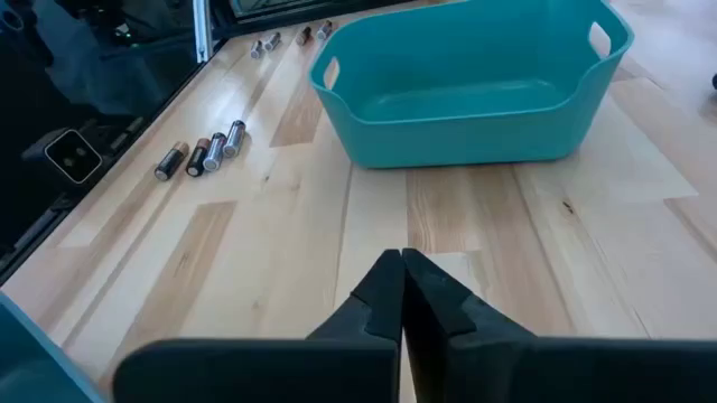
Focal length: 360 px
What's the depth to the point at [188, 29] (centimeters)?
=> 73.0cm.
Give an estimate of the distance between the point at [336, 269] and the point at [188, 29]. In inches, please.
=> 28.4in.
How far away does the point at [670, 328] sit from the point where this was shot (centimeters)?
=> 16.4cm.
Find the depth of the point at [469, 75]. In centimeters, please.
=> 35.1cm.
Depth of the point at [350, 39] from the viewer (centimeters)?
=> 33.4cm.
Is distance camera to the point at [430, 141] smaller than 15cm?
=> No.
